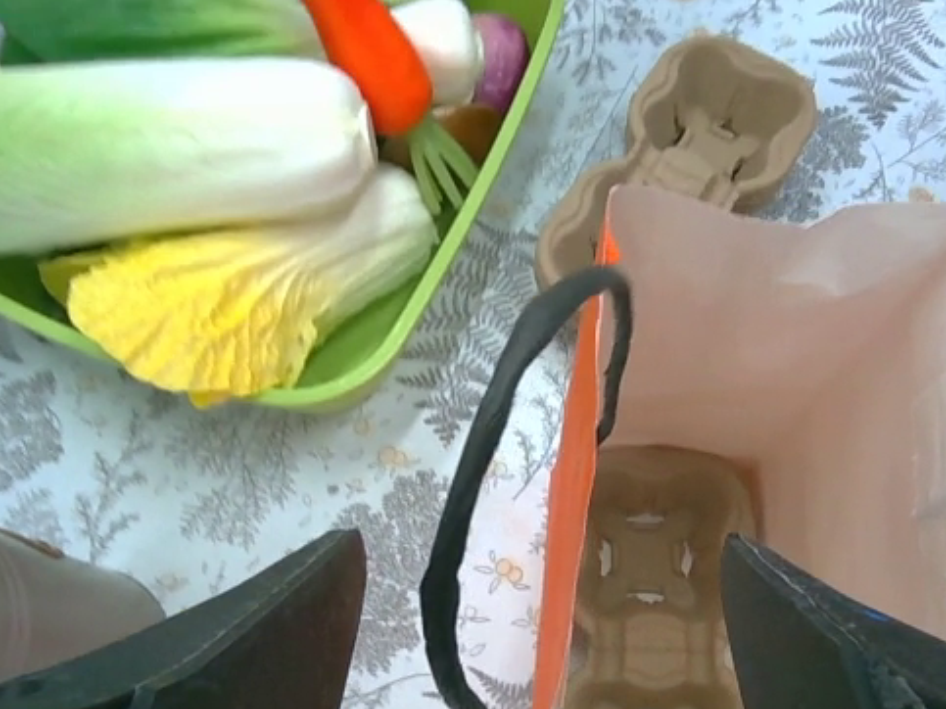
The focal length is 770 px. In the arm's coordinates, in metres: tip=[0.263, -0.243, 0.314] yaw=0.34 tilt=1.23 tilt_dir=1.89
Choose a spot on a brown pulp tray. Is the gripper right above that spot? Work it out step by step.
Brown pulp tray: at (723, 118)
Going straight down, the gripper lands at: (507, 673)
Gap right in the picture ≈ 0.132 m
Gap up in the picture ≈ 0.353 m
Picture right, in the arm's axes = (cos(yaw), sin(yaw)) = (cos(0.34), sin(0.34)) = (0.943, 0.333)
Picture up, in the arm's axes = (-sin(yaw), cos(yaw)) = (-0.333, 0.943)
Move = gap right × picture right + gap up × picture up = 0.132 × (0.943, 0.333) + 0.353 × (-0.333, 0.943) = (0.007, 0.377) m
New position = tip + move = (0.263, -0.243) + (0.007, 0.377) = (0.270, 0.134) m
Length of the move = √(0.007² + 0.377²) = 0.377 m
Lined up (within 0.02 m)? 0.377 ≥ 0.02, so no
